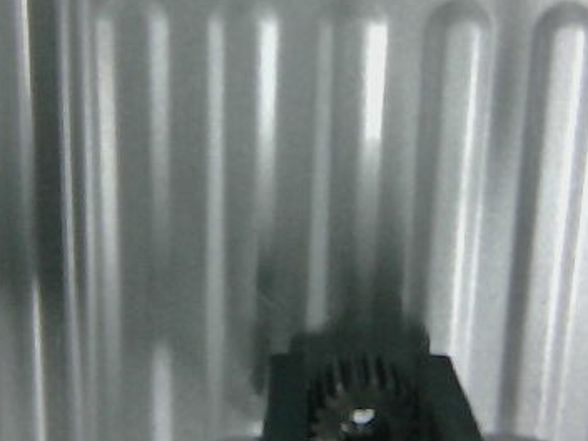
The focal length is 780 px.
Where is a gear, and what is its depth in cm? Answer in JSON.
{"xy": [363, 408], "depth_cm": 14.3}
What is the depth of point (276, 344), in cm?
15.8
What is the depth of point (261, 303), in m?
0.16
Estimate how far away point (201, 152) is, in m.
0.15
